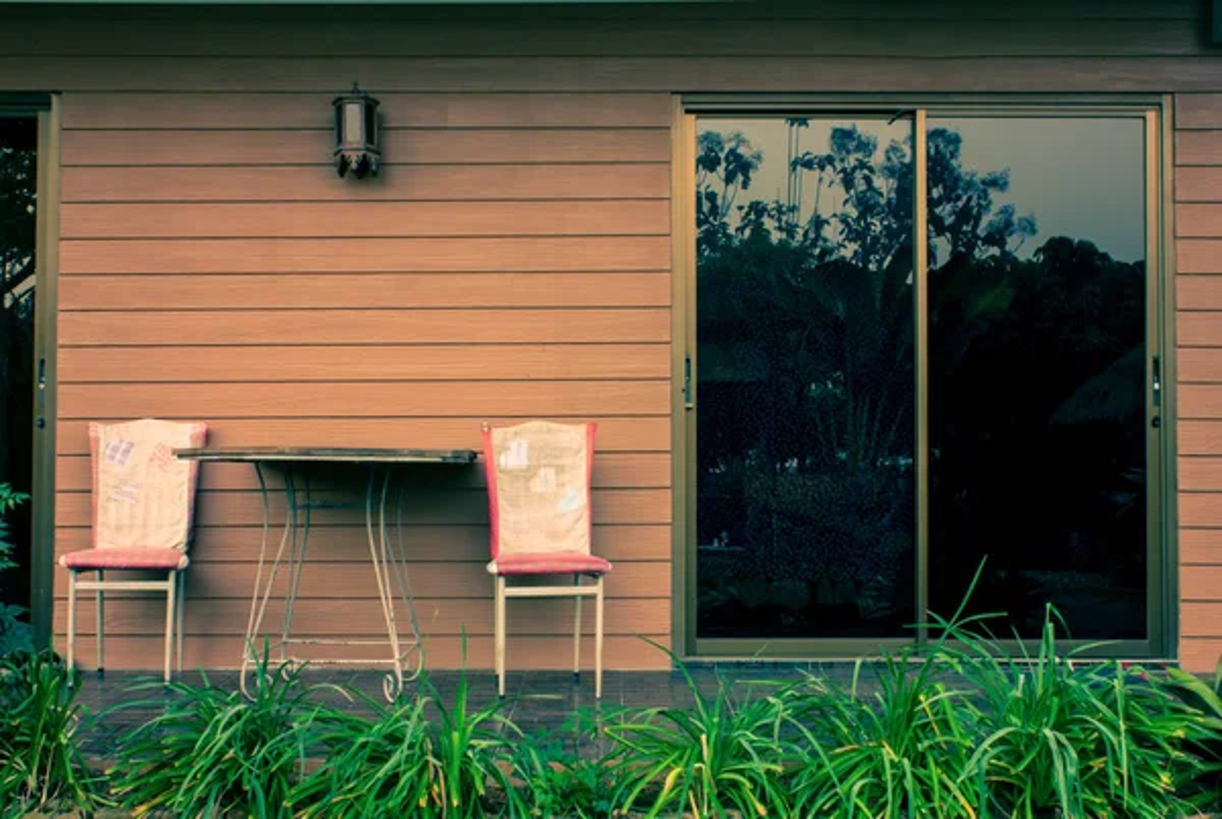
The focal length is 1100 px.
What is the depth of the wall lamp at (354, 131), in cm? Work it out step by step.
Opposite edges: (356, 83), (358, 178)
Physical span ≈ 34.4 cm
Span in the image = √((358 − 356)² + (178 − 83)²) = 95 px
Distance = focal length × physical span ÷ span in the image = 1100 × 34.4 ÷ 95 = 398.3 cm
